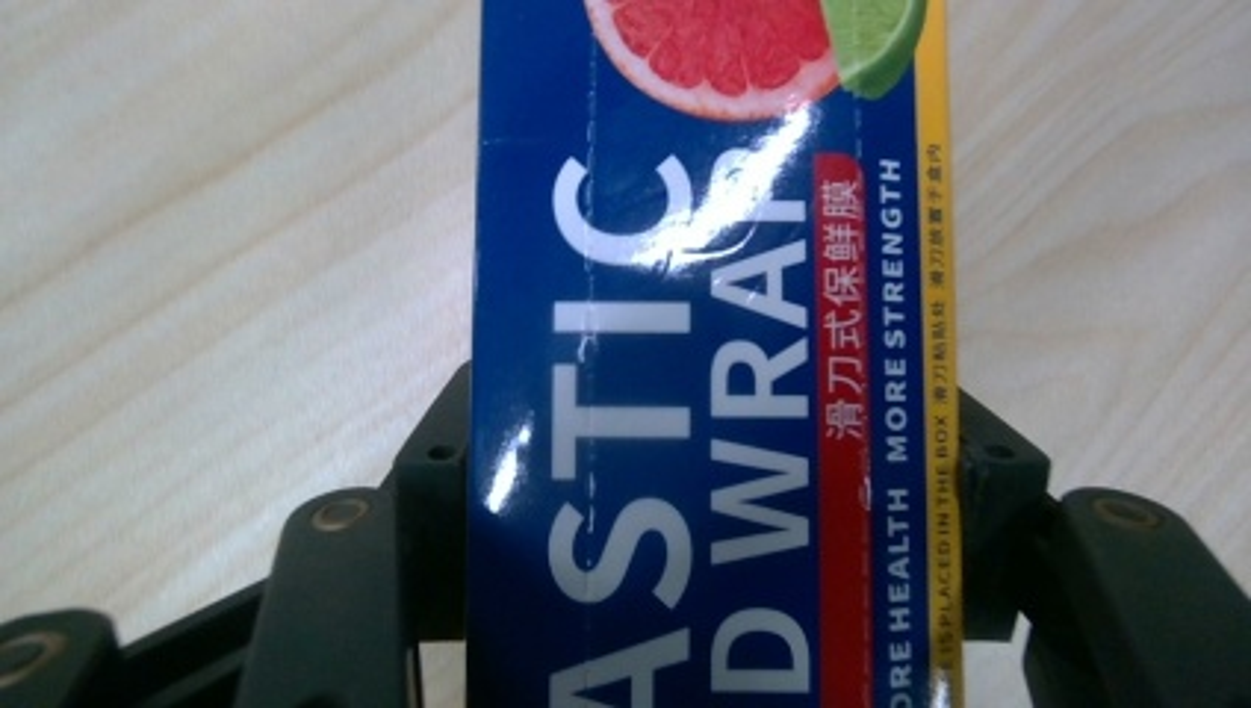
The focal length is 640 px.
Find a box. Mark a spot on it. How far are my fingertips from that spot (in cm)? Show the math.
Where the fingertips would meet: pixel (684, 390), depth ~ 11.2 cm
Box: pixel (715, 520), depth ~ 6.6 cm
Forward = object depth - fingertip depth = 6.6 - 11.2 = -4.6 cm
Right of the fingertips ~ -0.1 cm
Down from the fingertips ~ 1.1 cm
Total distance = sqrt(forward**2 + right**2 + down**2) = sqrt((-4.6)**2 + (-0.1)**2 + 1.1**2) = 4.7 cm
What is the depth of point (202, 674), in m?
0.063
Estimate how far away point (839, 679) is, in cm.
6.5
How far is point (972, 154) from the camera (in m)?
0.125
